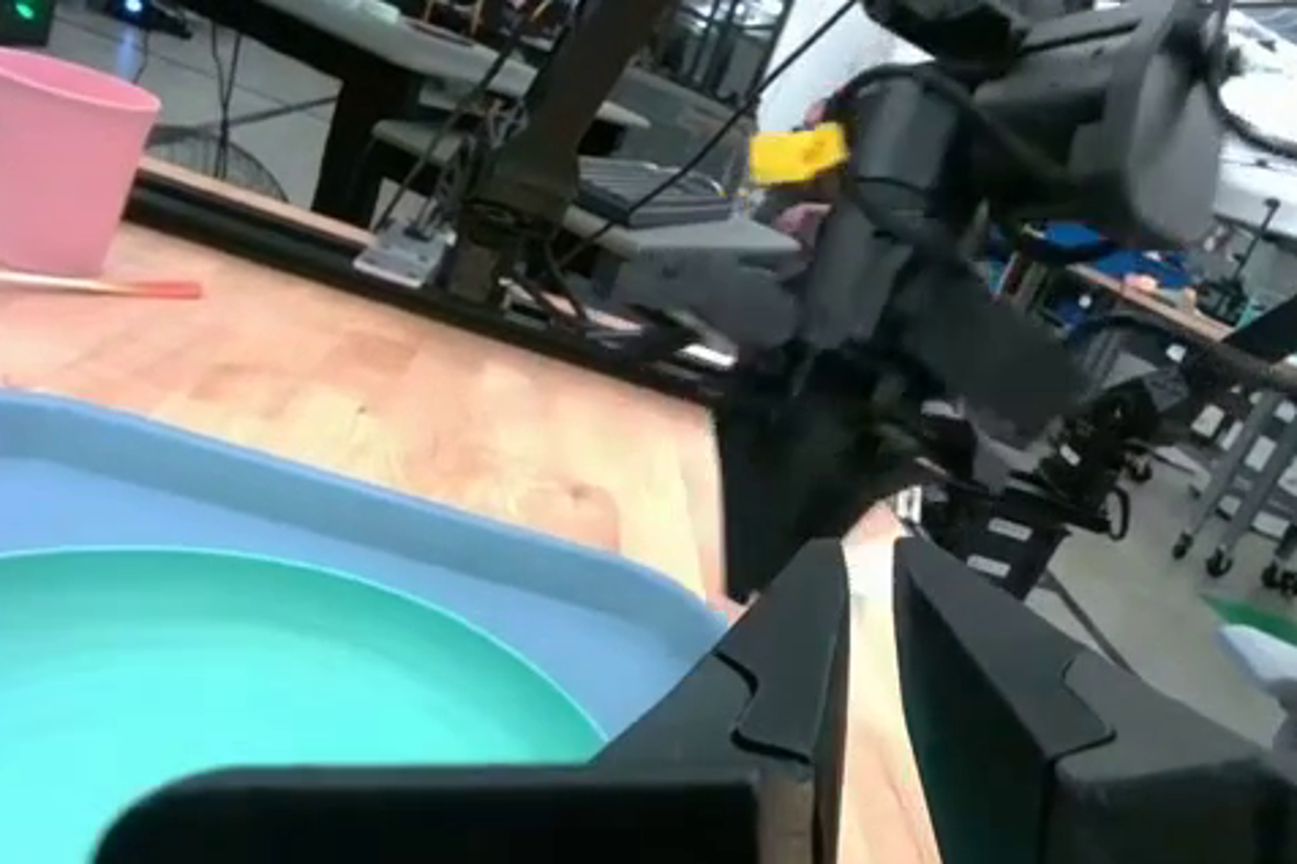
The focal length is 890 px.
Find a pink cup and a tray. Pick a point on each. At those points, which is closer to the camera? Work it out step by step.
Pink cup: pixel (66, 118), depth ≈ 46.5 cm
Tray: pixel (36, 472), depth ≈ 35.0 cm
Depths: 35.0 < 46.5
Closer to the camera: tray
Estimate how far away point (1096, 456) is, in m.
0.861
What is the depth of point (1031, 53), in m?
0.295
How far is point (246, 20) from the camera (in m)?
1.040
